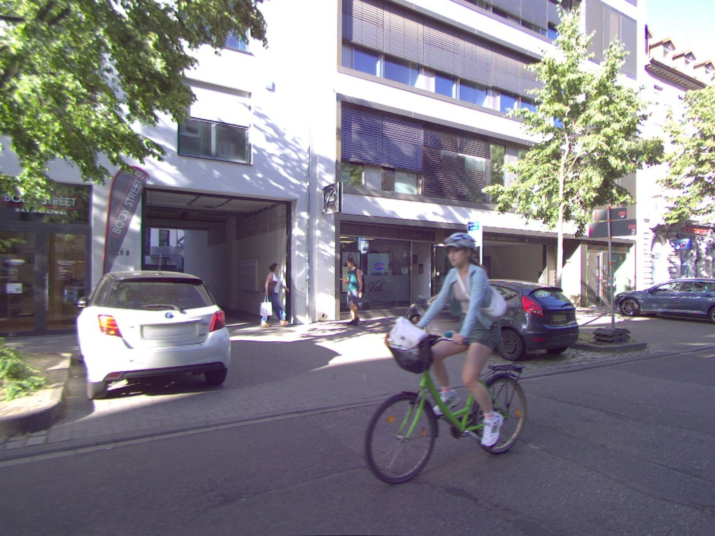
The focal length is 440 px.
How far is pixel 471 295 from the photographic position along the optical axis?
13.1 feet

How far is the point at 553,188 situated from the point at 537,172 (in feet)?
1.96

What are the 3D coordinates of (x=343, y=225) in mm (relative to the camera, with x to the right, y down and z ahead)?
(-449, -1280, 13835)

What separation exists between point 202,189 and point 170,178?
98cm

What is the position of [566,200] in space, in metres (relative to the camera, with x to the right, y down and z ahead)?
(5.58, -1.73, 11.84)

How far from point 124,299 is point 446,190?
1291 cm

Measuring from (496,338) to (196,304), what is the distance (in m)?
3.81

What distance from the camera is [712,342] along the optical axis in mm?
10177

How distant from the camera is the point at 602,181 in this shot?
11.3 m

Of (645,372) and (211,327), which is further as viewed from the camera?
(645,372)

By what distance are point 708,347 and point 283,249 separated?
11047mm

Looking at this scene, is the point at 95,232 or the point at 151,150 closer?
the point at 151,150

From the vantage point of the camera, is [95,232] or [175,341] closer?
[175,341]

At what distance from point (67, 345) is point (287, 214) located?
6629 mm

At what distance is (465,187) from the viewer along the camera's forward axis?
1678 centimetres

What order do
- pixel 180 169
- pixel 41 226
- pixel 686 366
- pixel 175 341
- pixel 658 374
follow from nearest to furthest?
1. pixel 175 341
2. pixel 658 374
3. pixel 686 366
4. pixel 41 226
5. pixel 180 169

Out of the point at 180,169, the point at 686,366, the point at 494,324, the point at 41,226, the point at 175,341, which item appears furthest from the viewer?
the point at 180,169

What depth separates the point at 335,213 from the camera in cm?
1340

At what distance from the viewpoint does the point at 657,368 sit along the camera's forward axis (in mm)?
7423

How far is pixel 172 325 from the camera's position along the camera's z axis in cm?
541

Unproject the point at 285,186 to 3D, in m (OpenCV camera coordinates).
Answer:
(-2.10, -2.26, 12.70)

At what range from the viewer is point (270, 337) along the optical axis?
9.59 m

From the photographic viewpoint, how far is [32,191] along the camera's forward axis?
625 centimetres
